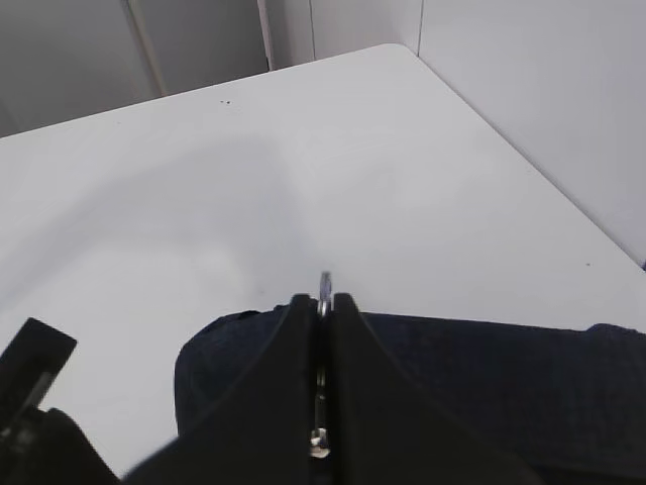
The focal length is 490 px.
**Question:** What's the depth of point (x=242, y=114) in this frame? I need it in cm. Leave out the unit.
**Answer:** 63.6

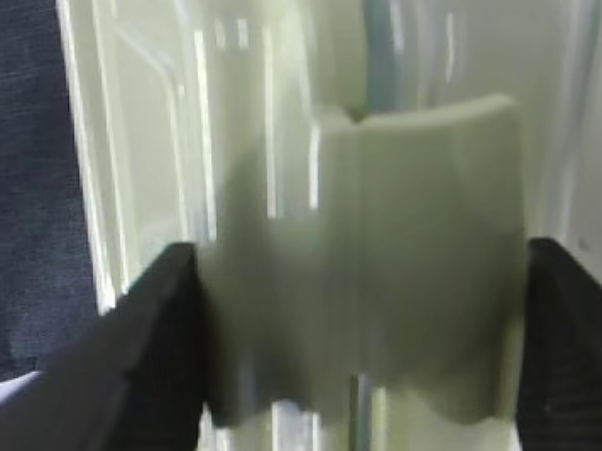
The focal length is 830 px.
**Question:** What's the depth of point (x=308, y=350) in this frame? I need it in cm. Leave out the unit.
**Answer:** 9.2

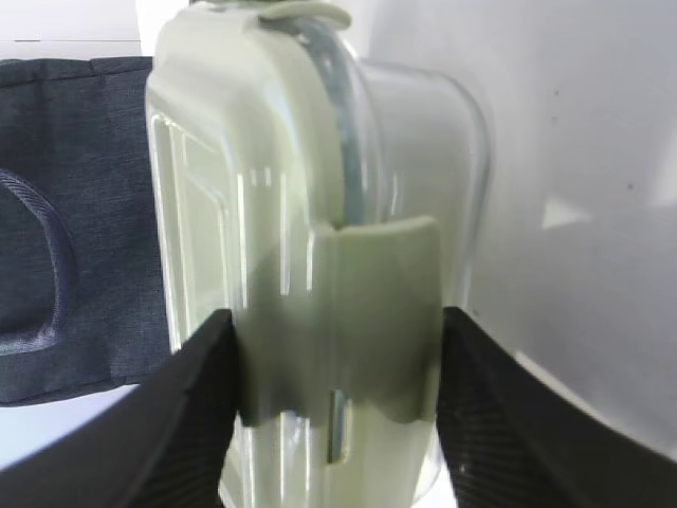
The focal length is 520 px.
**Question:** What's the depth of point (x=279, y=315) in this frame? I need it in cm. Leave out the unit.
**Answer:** 9.2

